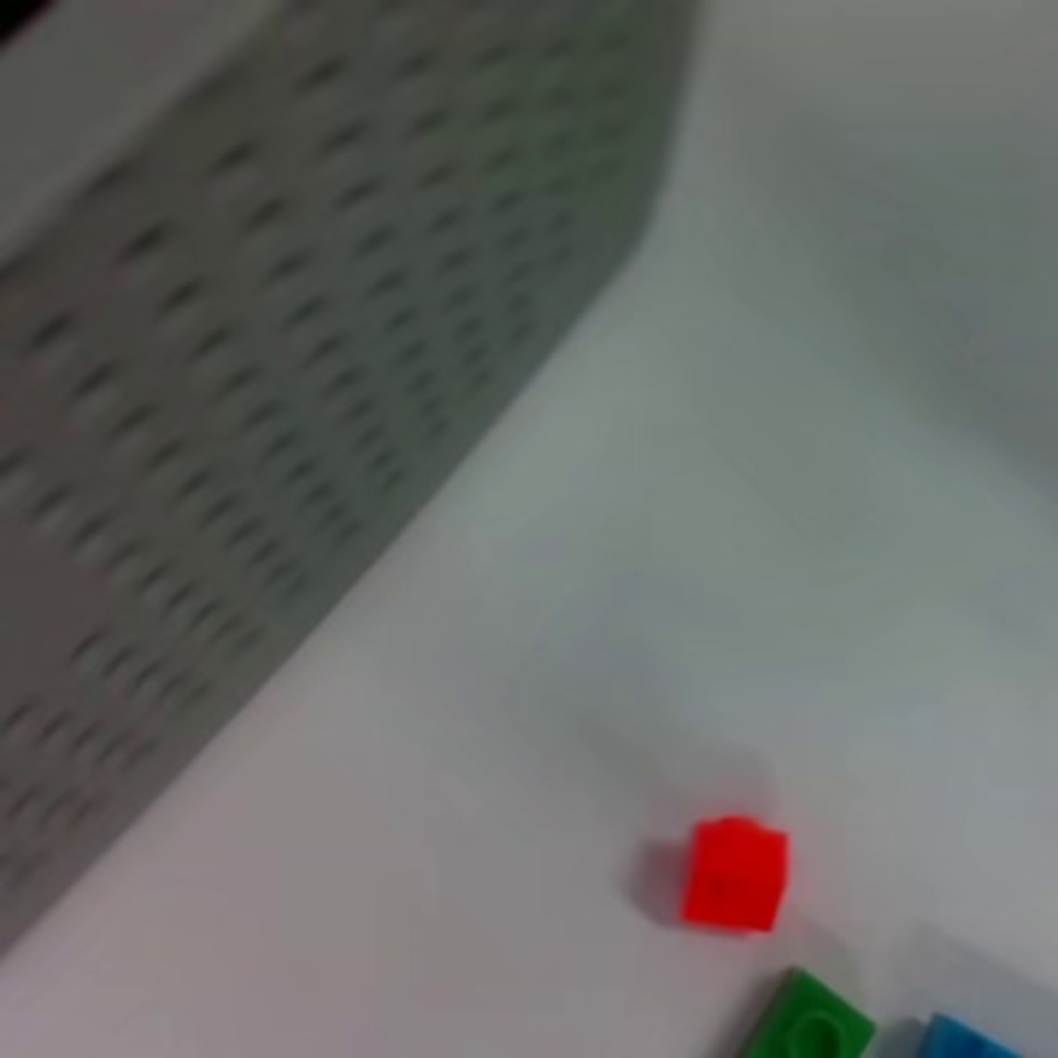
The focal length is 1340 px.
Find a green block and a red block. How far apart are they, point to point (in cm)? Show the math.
Green block: pixel (810, 1023), depth ≈ 21.8 cm
Red block: pixel (737, 880), depth ≈ 21.7 cm
Gap in the image plane ≈ 2.6 cm
Depth gap = 21.8 − 21.7 = 0.1 cm
Straight-line distance = √(gap in the image plane² + depth gap²) = √(2.6² + 0.1²) = 2.6 cm
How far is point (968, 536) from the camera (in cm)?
24.8
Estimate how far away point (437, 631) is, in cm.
23.7
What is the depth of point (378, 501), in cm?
20.3
